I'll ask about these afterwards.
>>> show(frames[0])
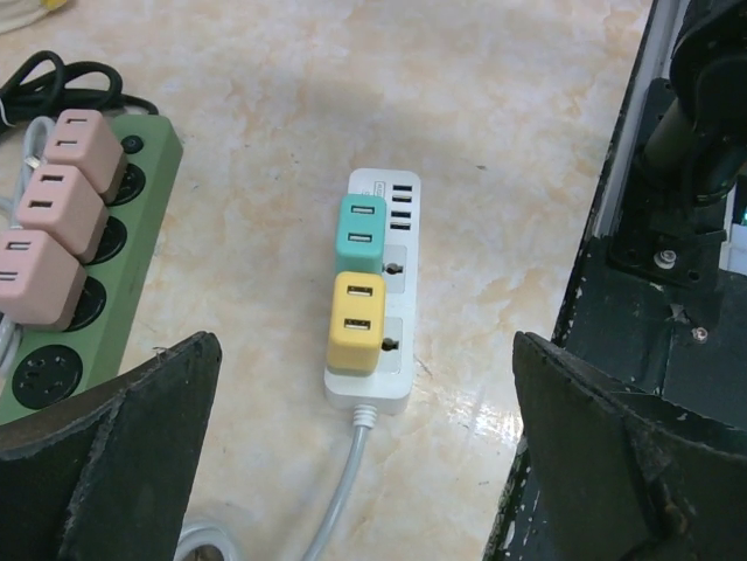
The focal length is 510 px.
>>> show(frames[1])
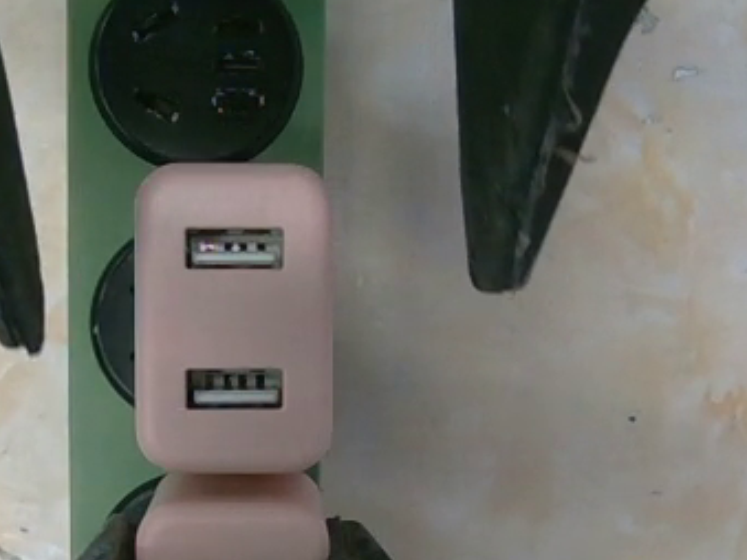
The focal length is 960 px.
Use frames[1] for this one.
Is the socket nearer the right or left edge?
Left.

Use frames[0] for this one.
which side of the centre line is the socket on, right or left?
Left.

